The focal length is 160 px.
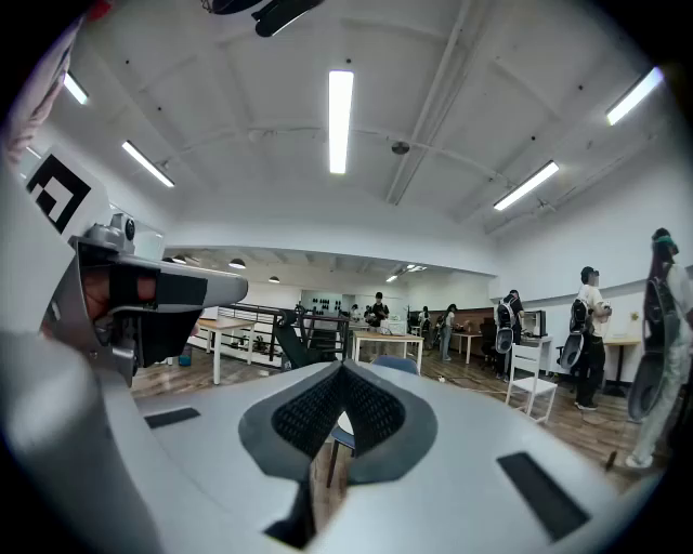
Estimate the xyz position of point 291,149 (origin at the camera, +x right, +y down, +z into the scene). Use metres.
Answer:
(-0.884, -2.105, 2.168)

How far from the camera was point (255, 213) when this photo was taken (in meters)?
2.88

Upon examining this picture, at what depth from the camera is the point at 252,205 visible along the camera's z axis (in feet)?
9.53

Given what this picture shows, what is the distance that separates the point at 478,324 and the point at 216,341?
5.68 metres

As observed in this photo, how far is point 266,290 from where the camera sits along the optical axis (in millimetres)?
5643

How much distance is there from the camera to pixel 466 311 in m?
4.29

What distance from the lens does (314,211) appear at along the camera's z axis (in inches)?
116.18

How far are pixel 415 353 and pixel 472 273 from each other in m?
2.82

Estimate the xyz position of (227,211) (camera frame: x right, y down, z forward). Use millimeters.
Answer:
(-2493, -1437, 2859)

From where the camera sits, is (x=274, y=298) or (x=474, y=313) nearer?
(x=474, y=313)

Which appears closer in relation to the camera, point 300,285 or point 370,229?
point 370,229

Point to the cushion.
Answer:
(344, 437)

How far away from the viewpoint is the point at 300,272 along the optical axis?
5808 millimetres

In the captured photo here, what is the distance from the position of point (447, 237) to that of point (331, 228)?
2.40m

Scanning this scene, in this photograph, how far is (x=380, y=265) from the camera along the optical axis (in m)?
5.81

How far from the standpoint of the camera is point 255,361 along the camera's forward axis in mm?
2371

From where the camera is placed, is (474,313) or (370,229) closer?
(370,229)

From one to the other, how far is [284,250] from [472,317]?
17.094ft
